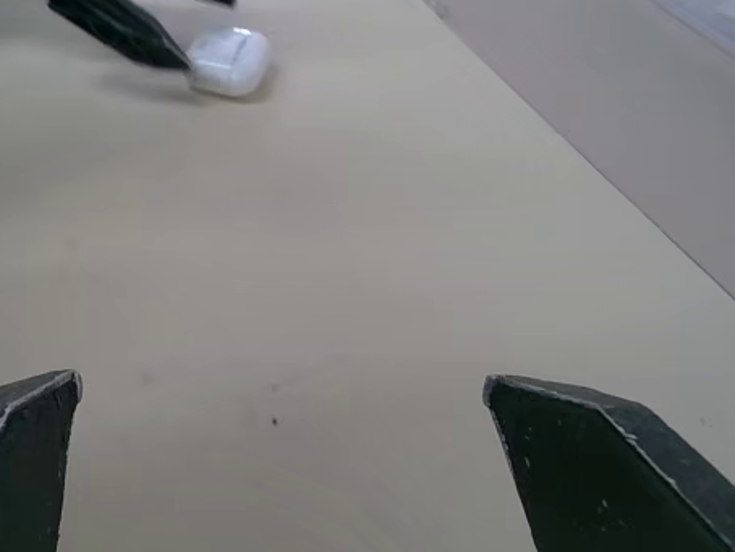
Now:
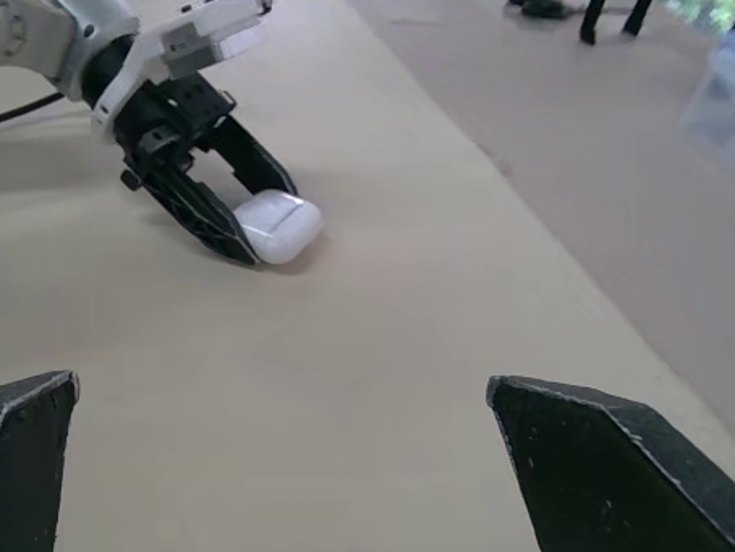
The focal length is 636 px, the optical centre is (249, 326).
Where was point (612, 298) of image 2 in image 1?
[554, 126]
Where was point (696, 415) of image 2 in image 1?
[636, 222]
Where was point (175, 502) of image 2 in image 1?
[142, 331]
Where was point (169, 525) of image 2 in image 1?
[138, 351]
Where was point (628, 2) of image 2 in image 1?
out of view
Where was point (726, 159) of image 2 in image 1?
out of view
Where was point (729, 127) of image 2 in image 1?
out of view
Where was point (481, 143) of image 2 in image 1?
out of view
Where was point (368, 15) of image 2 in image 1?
out of view
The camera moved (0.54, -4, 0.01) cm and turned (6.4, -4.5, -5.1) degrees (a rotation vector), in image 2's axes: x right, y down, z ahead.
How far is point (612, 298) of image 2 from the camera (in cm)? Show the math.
Same point in image 1: (554, 126)
Lens distortion: small
With the camera's turn undone = (554, 126) rotated by (-6.4, 4.5, 5.1) degrees = (623, 225)
Shift in y = 225 - 298 = -73 px
Pixels from centre = 225 - 326 = -101 px
Depth = (focal length × move down - pixels from centre × move ahead) / shift = (636 × (-4) - (-101) × 0.01) / (-73) = (-2544 - (-1.01)) / (-73) = -2542.99 / (-73) = 34.8 cm
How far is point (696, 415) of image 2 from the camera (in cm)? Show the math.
Same point in image 1: (636, 222)
Lens distortion: small
With the camera's turn undone = (636, 222) rotated by (-6.4, 4.5, 5.1) degrees = (709, 329)
Shift in y = 329 - 415 = -86 px
Pixels from centre = 329 - 326 = 3 px
Depth = (focal length × move down - pixels from centre × move ahead) / shift = (636 × (-4) - 3 × 0.01) / (-86) = (-2544 - 0.03) / (-86) = -2544.03 / (-86) = 29.6 cm
